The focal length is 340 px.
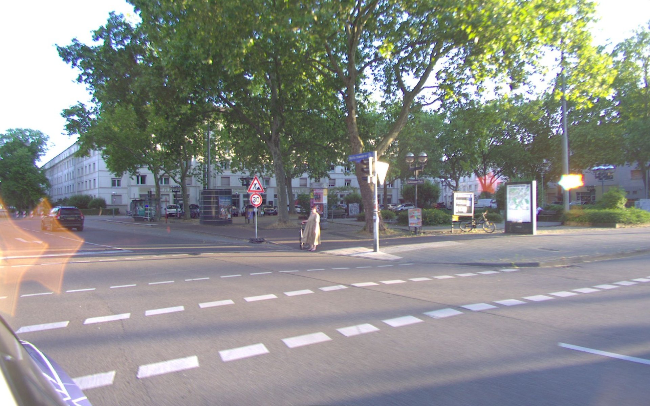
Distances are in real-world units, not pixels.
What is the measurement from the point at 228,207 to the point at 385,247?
16445mm

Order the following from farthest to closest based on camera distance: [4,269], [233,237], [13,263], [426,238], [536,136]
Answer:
1. [536,136]
2. [233,237]
3. [426,238]
4. [13,263]
5. [4,269]

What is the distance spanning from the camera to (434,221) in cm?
2051

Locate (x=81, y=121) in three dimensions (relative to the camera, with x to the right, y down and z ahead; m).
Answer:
(-20.13, -6.59, 28.46)

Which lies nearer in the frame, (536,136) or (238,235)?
(238,235)

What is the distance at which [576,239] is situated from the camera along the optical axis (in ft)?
43.9

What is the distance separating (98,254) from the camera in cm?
1137

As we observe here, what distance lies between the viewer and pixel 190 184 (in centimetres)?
5928

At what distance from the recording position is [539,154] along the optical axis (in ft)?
165

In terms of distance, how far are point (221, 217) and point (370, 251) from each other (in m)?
16.8

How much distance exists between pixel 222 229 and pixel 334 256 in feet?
45.4

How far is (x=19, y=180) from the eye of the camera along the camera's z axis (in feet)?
212

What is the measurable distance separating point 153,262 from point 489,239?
12.3 meters

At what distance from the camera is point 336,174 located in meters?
71.1

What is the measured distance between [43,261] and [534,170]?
199 ft

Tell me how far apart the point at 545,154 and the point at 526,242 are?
4634 centimetres

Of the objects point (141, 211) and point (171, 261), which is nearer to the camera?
point (171, 261)

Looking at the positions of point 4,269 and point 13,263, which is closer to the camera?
point 4,269

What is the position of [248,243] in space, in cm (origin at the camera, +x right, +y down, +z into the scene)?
(-318, 179, 1510)

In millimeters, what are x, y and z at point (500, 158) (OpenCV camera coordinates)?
(28453, -6650, 53363)

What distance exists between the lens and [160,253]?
38.5ft

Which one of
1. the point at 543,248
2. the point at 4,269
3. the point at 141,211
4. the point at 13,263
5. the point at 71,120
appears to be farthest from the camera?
the point at 141,211

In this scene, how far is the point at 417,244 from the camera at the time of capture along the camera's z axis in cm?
1297
